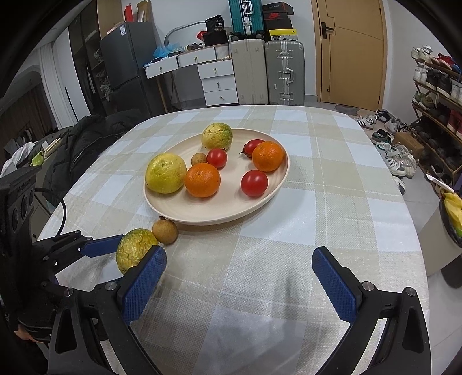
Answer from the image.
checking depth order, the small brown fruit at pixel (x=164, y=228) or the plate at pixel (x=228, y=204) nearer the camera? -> The small brown fruit.
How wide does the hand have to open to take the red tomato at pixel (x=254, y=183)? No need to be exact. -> 3 centimeters.
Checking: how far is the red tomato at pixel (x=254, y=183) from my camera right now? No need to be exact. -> 19 centimeters.
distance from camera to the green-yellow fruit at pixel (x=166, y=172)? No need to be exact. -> 20 centimeters.
